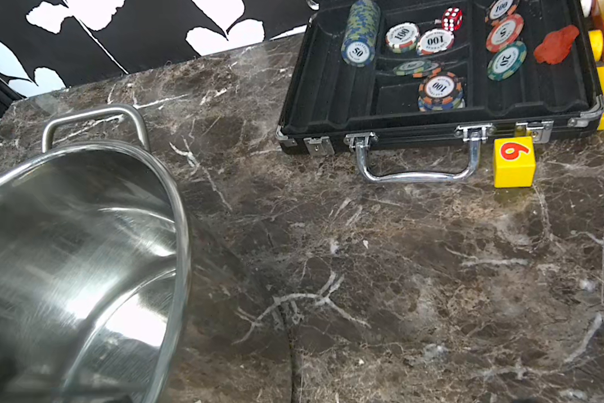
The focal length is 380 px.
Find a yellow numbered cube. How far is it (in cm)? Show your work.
Location: (514, 161)
Edge pixels: (515, 137), (515, 187)
Size in pixels = 187 - 137 = 50 px
Real size ≈ 3.8 cm
Distance from the camera = focal length × real size / size in pixels = 380 × 3.8 / 50 = 28.9 cm
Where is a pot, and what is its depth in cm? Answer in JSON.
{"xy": [45, 260], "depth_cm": 30.8}
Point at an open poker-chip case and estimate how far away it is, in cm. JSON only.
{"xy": [436, 73], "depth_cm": 37.1}
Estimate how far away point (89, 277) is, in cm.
34.0
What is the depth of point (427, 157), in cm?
35.8
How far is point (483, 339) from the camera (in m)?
0.272
